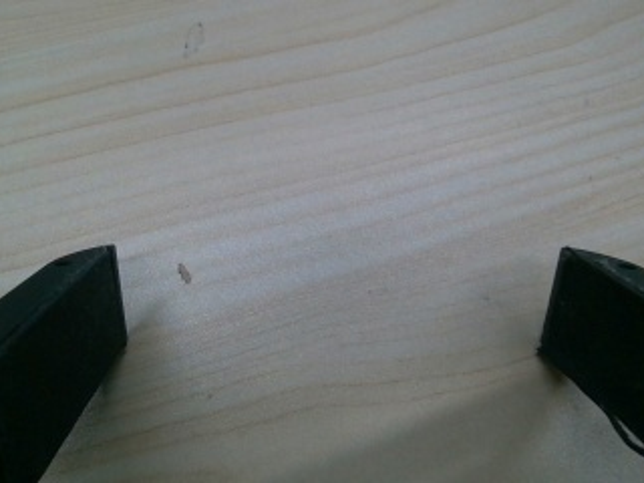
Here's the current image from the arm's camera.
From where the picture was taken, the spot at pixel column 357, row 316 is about 10.2 centimeters away.
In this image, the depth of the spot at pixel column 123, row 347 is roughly 9.4 centimeters.
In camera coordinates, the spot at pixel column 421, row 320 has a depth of 10.2 centimeters.
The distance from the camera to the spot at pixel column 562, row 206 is 11.8 centimeters.
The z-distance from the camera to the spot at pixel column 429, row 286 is 10.6 centimeters.
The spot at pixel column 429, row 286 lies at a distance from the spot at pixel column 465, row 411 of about 2.8 centimeters.
